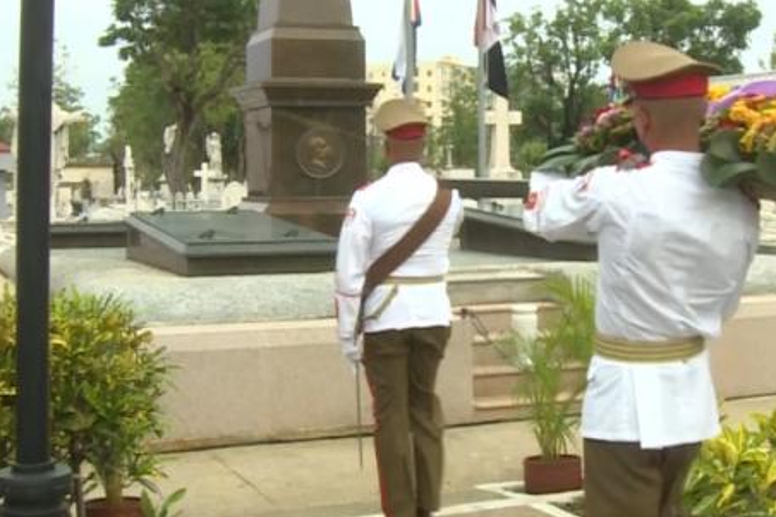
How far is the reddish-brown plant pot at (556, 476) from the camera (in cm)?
641.8
